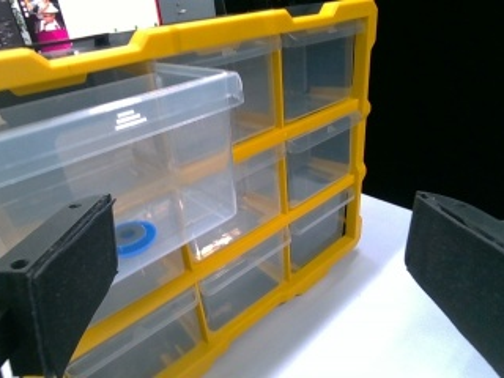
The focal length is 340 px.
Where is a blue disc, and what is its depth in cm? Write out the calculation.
Position in the image: (134, 232)
Opposite edges: (135, 221), (135, 254)
Size in the image = 254 - 221 = 33 px
Physical size ≈ 1.6 cm
Depth = focal length · physical size / size in the image = 340 · 1.6 / 33 = 16.5 cm
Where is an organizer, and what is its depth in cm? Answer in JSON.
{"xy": [224, 159], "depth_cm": 18.1}
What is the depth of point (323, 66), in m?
0.334
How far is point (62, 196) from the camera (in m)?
0.124
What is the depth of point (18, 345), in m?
0.065
